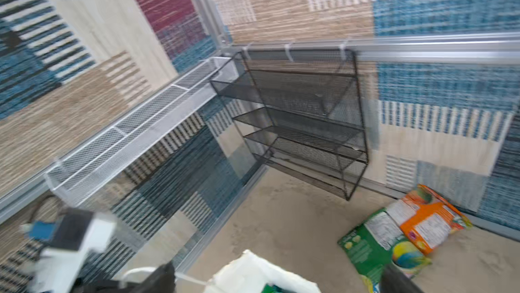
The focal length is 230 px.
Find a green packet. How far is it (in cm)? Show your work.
Position in the image: (376, 244)
Endpoints: (358, 272), (404, 236)
Size in the image = √((404 − 358)² + (272 − 236)²) = 58 px
True size ≈ 12.4 cm
Depth = focal length × true size / size in the image = 230 × 12.4 / 58 = 49.2 cm
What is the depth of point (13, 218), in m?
0.436
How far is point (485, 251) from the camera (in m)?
0.463
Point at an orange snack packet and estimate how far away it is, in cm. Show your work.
Position in the image: (427, 217)
Endpoints: (405, 235), (447, 201)
Size in the image = √((447 − 405)² + (235 − 201)²) = 54 px
True size ≈ 12.4 cm
Depth = focal length × true size / size in the image = 230 × 12.4 / 54 = 52.8 cm
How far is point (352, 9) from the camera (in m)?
0.410
